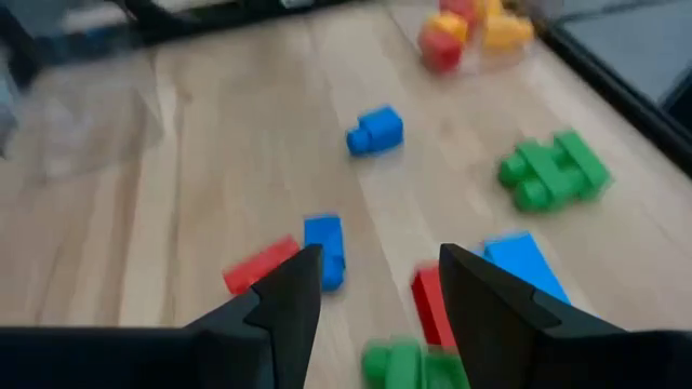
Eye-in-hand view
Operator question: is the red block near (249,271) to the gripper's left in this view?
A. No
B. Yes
B
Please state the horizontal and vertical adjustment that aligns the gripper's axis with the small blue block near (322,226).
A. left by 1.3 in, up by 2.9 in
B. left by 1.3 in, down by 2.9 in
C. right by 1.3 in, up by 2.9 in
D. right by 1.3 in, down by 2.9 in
B
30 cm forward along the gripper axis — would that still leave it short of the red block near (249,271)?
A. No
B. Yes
A
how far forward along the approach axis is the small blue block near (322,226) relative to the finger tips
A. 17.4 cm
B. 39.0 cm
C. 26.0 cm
A
